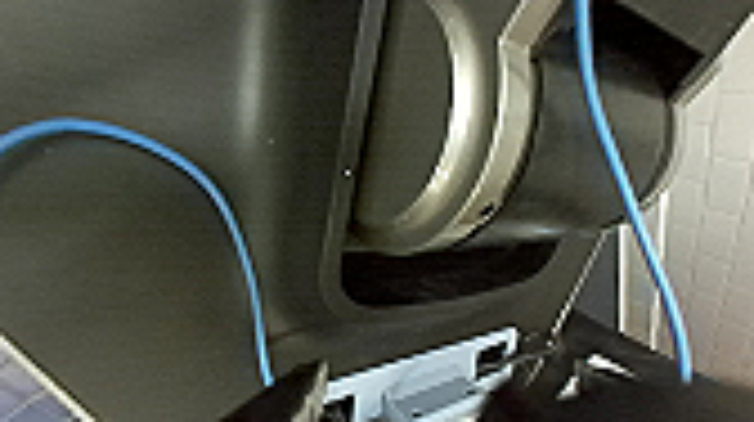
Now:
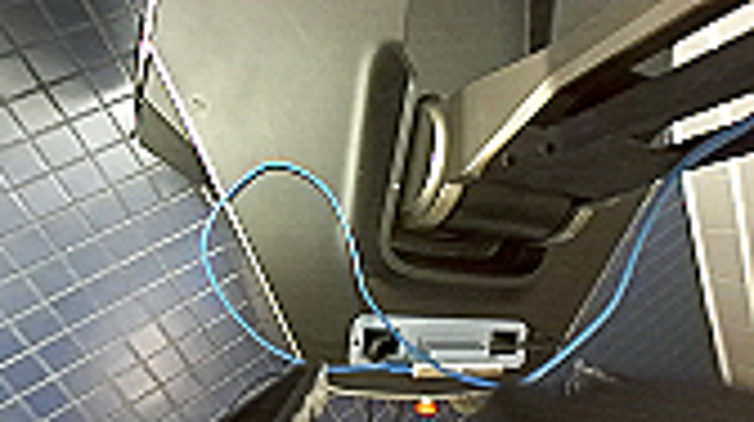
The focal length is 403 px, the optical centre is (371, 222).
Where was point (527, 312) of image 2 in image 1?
[519, 314]
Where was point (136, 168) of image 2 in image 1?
out of view
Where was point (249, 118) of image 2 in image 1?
out of view
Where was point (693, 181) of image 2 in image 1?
hidden
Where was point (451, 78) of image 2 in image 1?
out of view
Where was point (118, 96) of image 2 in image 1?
out of view
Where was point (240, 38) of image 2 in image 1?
out of view
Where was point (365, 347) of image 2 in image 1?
out of view
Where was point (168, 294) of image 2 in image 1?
out of view
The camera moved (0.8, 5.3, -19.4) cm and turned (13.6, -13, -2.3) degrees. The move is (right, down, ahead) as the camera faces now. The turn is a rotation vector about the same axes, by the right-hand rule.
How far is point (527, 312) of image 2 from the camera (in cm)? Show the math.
Match in image 1: (519, 314)
Lens distortion: small
Corrected for the turn = (519, 314) rotated by (-13.6, 13, 2.3) degrees = (650, 453)
Parallax in y = 453 − 312 = 141 px
Pixels from centre = 453 − 222 = 231 px
Depth = (focal length × move down − pixels from centre × move ahead) ÷ parallax = (403 × 5.3 − 231 × (-19.4)) ÷ 141 = (2135.9 − (-4481.4)) ÷ 141 = 6617.3 ÷ 141 = 46.9 cm
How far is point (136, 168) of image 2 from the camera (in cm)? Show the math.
Match in image 1: out of view, so can't triangulate
Depth by eye ≈ 60.7 cm
